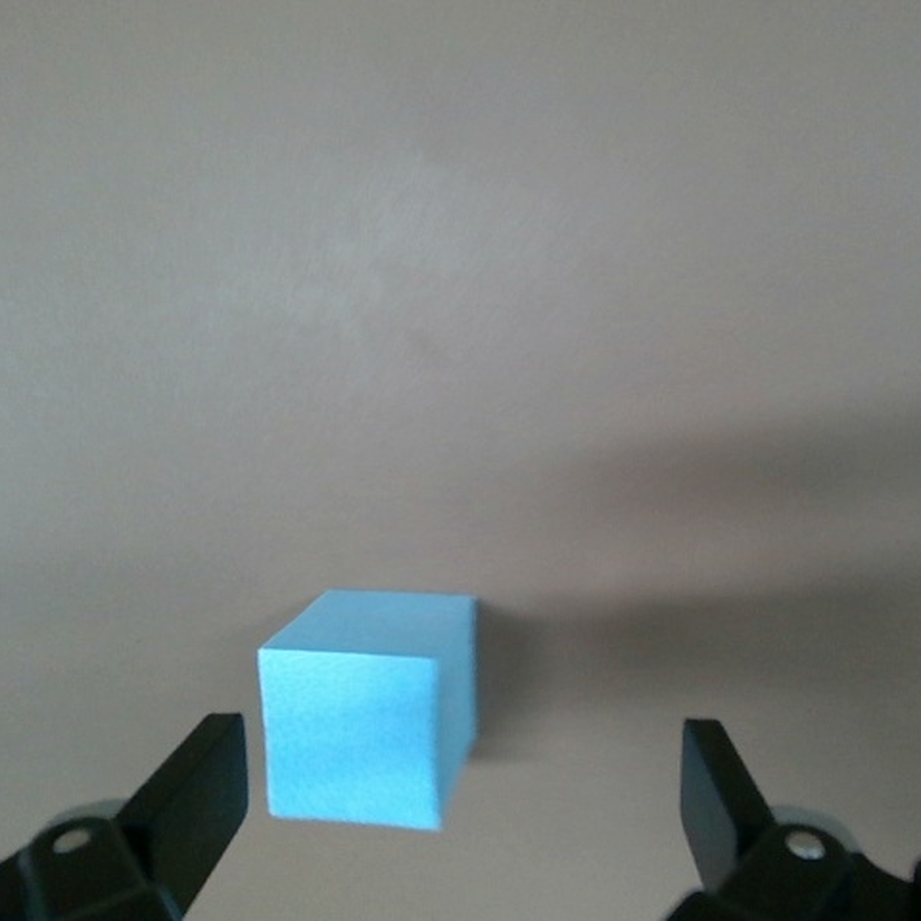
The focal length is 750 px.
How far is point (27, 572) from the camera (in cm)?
31.4
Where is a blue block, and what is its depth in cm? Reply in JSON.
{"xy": [365, 710], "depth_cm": 22.4}
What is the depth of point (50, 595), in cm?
31.4
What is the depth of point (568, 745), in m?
0.297
